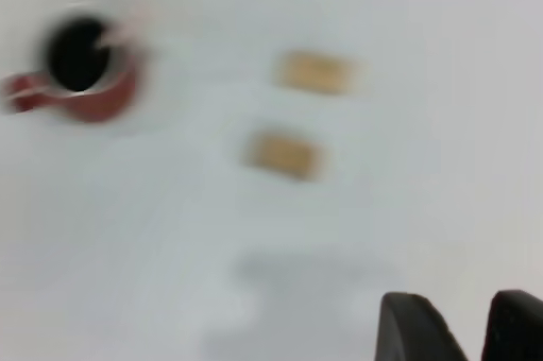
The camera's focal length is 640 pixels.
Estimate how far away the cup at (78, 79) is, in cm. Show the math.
Actual size ~ 9.2 cm
Endpoints: (41, 45), (117, 115)
Apparent size = sqrt((117 - 41)**2 + (115 - 45)**2) = 103 px
Distance from the camera = focal length * actual size / apparent size = 640 * 9.2 / 103 = 57.2 cm
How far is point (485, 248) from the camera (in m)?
0.562
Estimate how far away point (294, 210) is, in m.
0.577
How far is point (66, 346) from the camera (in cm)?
56.6
